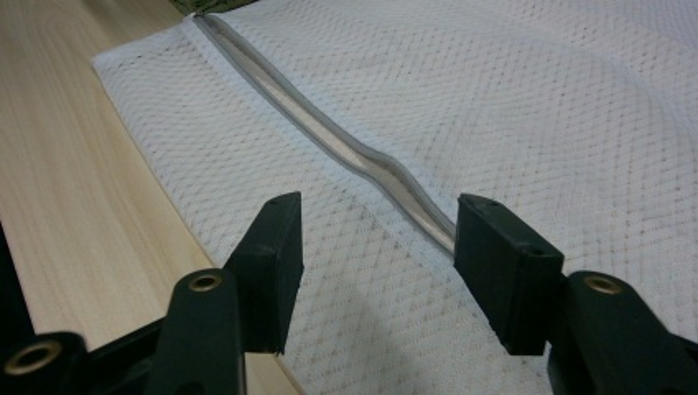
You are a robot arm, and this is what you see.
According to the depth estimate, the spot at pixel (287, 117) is 21 cm from the camera.
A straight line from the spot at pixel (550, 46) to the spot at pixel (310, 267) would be 23 cm long.
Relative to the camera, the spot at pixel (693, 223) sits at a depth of 17 cm.
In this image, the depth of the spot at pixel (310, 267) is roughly 15 cm.
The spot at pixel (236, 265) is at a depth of 7 cm.
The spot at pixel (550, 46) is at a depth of 25 cm.
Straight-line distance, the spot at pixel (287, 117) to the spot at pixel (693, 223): 21 cm.
